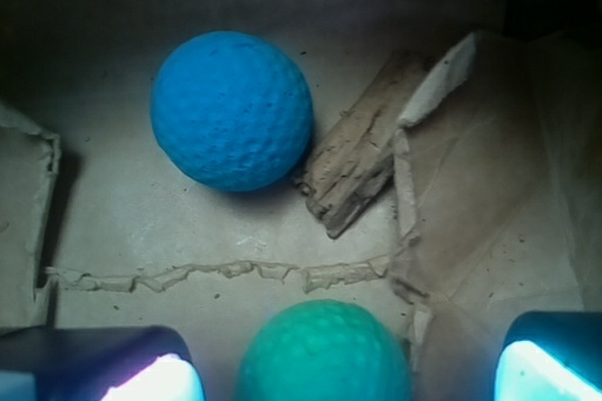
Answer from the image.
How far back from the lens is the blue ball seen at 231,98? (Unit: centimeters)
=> 8 centimeters
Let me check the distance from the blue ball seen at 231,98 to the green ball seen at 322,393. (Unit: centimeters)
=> 6 centimeters
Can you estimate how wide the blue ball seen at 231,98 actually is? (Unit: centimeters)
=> 4 centimeters
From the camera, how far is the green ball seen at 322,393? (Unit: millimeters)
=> 75 millimeters
